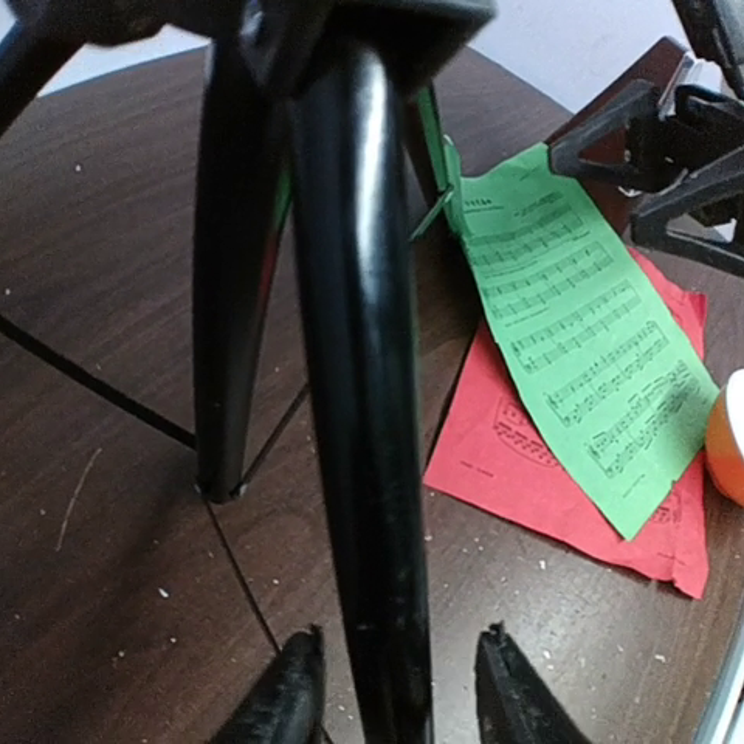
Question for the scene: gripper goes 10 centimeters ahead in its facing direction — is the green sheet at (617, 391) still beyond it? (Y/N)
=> Y.
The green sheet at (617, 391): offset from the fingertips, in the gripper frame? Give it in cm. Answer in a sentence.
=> The gripper should go 15.4 centimeters right, 6.4 centimeters down and 25.8 centimeters forward.
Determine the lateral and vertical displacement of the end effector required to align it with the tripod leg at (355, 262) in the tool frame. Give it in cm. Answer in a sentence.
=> The alignment correction needed for the tripod leg at (355, 262) in the gripper's frame is 0.5 centimeters left and 7.6 centimeters up.
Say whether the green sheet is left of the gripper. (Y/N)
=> N.
